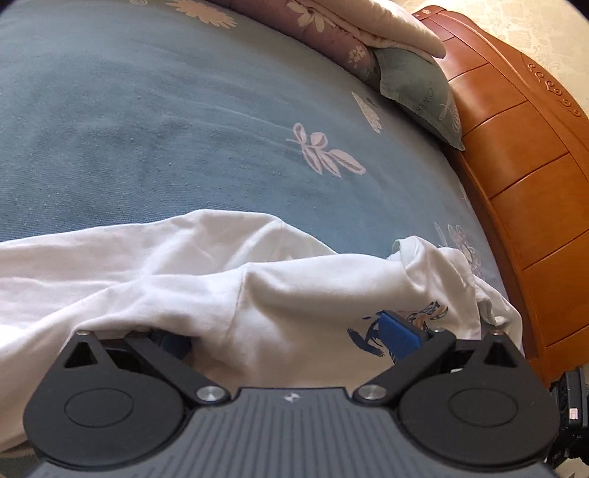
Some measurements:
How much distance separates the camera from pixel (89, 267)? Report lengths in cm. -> 11.4 centimetres
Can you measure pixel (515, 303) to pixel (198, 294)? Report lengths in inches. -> 34.6 inches
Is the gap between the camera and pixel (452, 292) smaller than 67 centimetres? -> yes
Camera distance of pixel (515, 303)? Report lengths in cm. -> 60.7 centimetres
